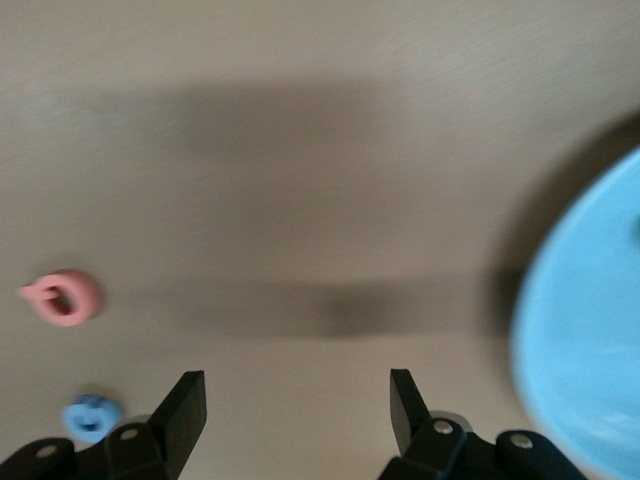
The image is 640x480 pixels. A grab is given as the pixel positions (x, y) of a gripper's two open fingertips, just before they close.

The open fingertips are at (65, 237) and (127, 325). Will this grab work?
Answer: No

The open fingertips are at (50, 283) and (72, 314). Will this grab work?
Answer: No

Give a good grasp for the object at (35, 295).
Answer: [[33, 257], [98, 333]]

